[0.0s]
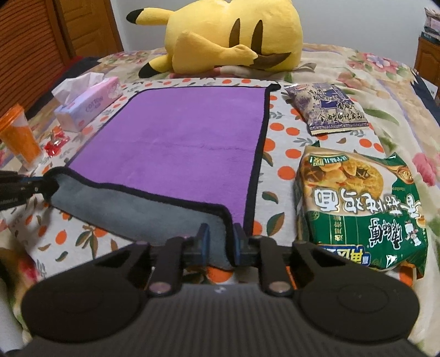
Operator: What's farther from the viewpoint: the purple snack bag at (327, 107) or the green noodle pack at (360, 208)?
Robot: purple snack bag
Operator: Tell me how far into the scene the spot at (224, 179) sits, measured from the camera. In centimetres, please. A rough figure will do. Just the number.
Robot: 22
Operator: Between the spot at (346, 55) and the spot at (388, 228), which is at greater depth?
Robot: spot at (346, 55)
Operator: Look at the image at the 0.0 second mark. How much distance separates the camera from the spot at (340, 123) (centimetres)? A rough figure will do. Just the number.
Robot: 26
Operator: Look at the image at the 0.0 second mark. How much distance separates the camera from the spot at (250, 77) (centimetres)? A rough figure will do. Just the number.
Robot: 47
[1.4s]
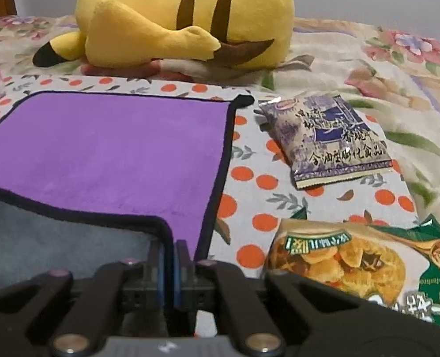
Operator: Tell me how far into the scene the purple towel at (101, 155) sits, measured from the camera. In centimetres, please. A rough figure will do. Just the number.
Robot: 30
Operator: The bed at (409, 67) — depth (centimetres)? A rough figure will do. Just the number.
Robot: 60
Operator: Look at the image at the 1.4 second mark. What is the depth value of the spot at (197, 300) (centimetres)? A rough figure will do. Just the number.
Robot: 9
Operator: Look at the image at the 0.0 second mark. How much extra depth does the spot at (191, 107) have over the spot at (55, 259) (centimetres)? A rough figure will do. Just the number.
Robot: 17
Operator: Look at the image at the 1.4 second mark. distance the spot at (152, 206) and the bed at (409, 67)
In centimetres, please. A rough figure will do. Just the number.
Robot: 65
